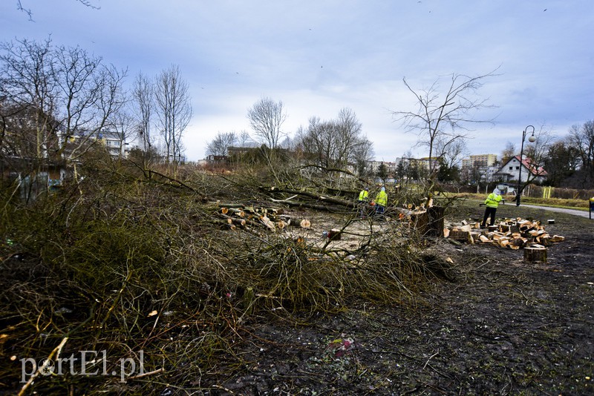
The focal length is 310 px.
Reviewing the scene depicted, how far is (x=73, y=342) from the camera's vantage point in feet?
7.62

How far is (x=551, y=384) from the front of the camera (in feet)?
6.84

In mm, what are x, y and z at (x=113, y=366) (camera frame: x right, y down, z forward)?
(-1281, 1178, 2170)

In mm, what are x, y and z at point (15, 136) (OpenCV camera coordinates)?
(-4481, -986, 4949)

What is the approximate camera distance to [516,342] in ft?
8.64

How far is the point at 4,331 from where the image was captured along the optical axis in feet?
7.42

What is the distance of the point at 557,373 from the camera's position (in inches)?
86.7

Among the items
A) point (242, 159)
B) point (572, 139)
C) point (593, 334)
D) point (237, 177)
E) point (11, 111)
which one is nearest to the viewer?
point (593, 334)

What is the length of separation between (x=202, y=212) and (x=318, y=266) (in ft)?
11.8

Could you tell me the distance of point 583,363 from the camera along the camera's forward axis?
231 cm

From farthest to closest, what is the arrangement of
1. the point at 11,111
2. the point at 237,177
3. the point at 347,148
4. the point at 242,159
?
1. the point at 347,148
2. the point at 242,159
3. the point at 237,177
4. the point at 11,111

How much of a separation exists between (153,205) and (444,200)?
918 cm

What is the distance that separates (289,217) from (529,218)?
835 cm

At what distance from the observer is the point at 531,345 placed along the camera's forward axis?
8.46 feet

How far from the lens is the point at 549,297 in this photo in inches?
146

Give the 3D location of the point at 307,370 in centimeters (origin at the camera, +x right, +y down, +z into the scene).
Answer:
(8, 127, 229)

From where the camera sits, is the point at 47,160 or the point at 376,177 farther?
the point at 376,177

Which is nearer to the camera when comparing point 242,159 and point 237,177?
point 237,177

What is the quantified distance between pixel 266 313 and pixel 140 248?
1.50 meters

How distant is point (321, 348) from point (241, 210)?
6.10 metres

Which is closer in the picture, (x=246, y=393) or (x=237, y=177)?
(x=246, y=393)

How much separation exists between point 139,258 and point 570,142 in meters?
53.6

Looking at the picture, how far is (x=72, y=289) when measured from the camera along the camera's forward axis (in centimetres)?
275
